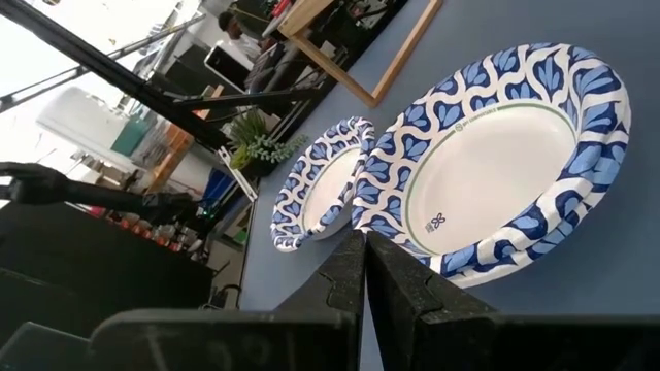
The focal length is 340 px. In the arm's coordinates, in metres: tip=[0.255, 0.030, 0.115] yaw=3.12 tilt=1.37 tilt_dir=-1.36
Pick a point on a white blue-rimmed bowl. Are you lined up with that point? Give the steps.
White blue-rimmed bowl: pixel (502, 147)
Going straight down, the gripper lands at: (560, 367)
Offset right in the picture ≈ 0.040 m, after correcting for the viewing angle (in raw pixels, the point is left of the landing spot)
Offset up in the picture ≈ 0.132 m
Picture right, in the arm's axes = (cos(yaw), sin(yaw)) = (cos(3.12), sin(3.12)) = (-1.000, 0.022)
Picture up, in the arm's axes = (-sin(yaw), cos(yaw)) = (-0.022, -1.000)
Move = offset right * picture right + offset up * picture up = 0.040 * (-1.000, 0.022) + 0.132 * (-0.022, -1.000) = (-0.043, -0.131) m
New position = tip + move = (0.255, 0.030) + (-0.043, -0.131) = (0.212, -0.101) m
Length of the move = sqrt((-0.043)^2 + (-0.131)^2) = 0.138 m
Lined up (within 0.02 m)? 0.138 >= 0.02, so no
